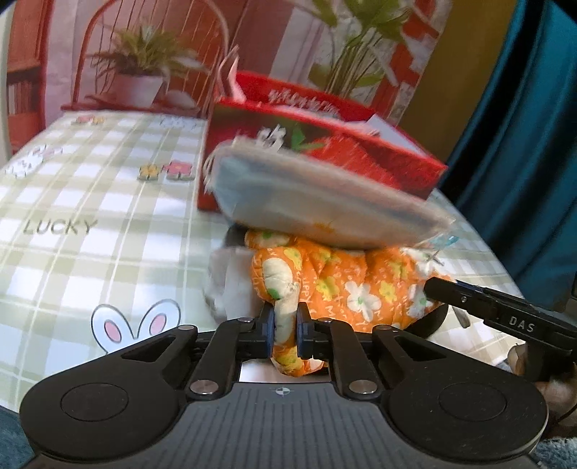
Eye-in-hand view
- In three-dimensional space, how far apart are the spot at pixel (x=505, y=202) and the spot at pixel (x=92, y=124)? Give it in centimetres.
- About 88.2 cm
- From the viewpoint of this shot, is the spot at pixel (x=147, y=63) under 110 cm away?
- Yes
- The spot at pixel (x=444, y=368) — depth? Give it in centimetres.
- About 6.0 cm
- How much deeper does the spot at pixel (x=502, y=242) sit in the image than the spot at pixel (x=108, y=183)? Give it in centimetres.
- About 23.3 cm
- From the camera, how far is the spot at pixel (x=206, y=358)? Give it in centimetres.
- About 7.1 cm
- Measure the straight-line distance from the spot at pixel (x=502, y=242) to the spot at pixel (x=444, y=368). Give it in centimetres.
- About 64.0 cm
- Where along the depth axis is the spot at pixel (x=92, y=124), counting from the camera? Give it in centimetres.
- About 36.1 cm
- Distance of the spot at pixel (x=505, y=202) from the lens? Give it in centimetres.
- About 47.9 cm
